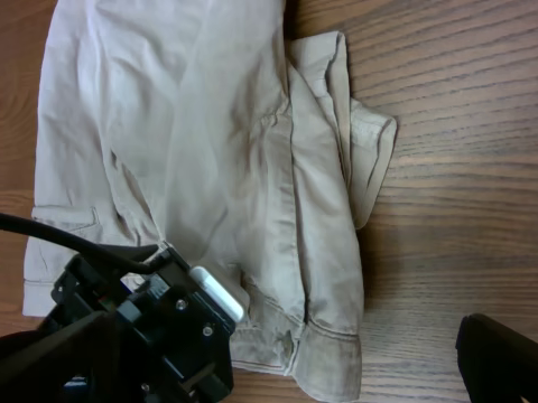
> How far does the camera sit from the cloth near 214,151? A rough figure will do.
31 centimetres
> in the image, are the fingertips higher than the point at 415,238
no
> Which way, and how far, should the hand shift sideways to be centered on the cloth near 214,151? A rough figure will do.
6 centimetres to the left
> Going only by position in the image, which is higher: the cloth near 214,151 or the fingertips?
the cloth near 214,151
